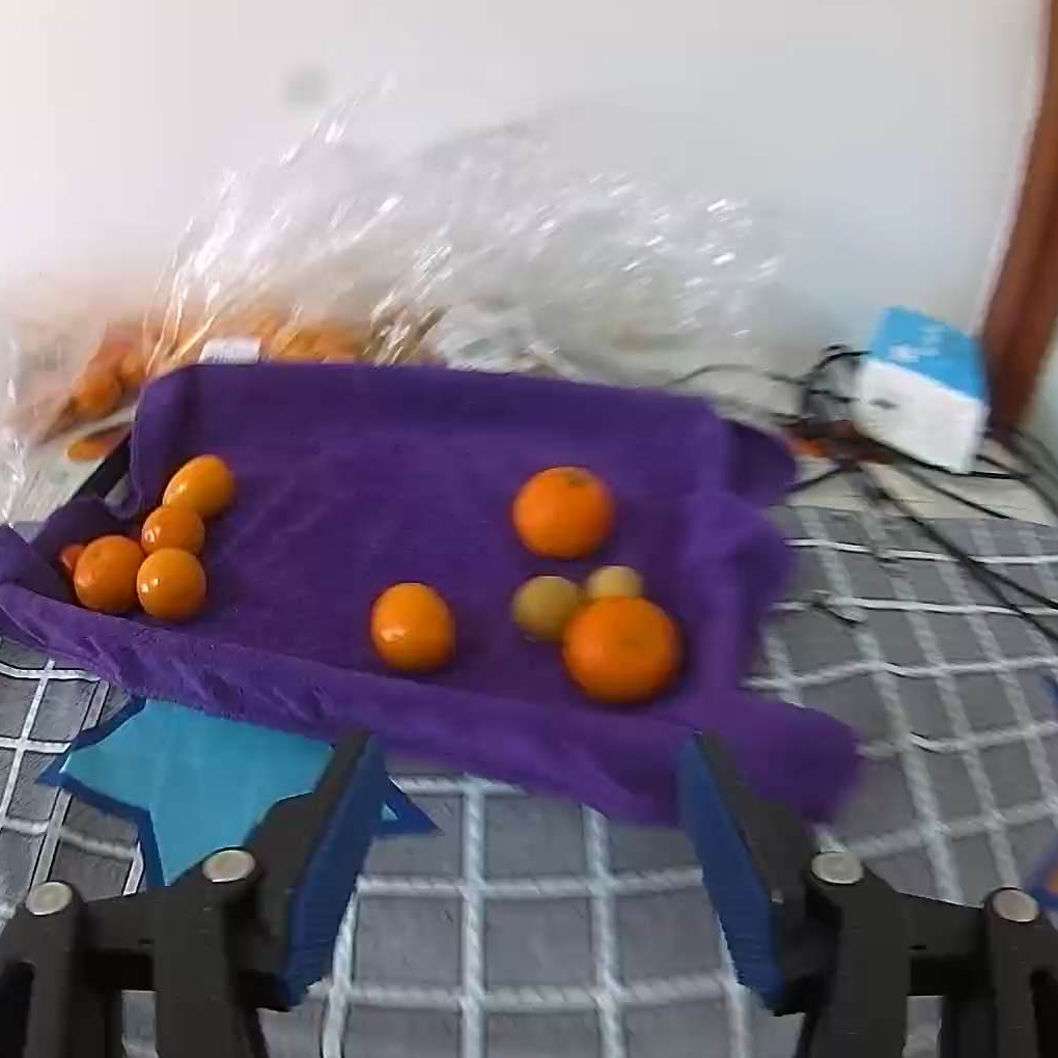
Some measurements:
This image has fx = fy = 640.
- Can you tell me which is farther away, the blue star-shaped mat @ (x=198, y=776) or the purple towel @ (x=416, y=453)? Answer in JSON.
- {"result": "purple towel"}
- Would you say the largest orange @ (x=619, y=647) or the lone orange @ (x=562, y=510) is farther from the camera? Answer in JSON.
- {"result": "lone orange"}
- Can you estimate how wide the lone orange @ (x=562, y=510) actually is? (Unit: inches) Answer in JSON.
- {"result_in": 1.8}
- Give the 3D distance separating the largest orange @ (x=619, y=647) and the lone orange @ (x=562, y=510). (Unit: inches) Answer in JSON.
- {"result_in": 2.9}
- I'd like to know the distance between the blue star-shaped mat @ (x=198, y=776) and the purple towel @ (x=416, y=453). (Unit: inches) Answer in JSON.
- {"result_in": 8.0}
